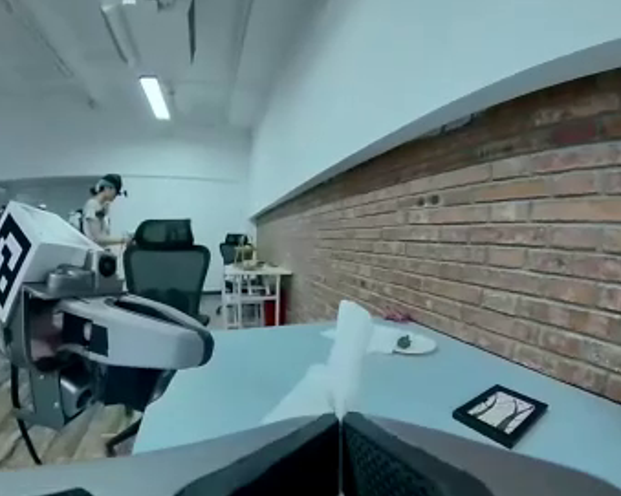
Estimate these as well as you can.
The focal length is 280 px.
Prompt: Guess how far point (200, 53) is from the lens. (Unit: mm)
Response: 2871 mm or so.

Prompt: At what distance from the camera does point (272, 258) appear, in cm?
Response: 353.2 cm, roughly.

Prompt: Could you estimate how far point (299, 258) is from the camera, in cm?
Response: 239.6 cm from the camera.

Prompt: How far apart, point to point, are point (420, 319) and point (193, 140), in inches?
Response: Looks like 193.4 in.

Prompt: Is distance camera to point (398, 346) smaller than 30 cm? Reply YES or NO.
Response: NO

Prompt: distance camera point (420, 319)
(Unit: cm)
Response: The camera is 91.8 cm from point (420, 319).

